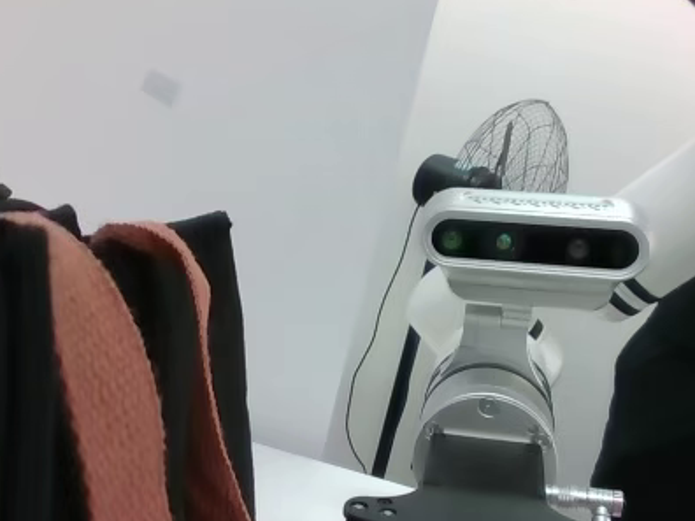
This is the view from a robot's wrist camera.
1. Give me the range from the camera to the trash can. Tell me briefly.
I can't find the trash can in this picture.
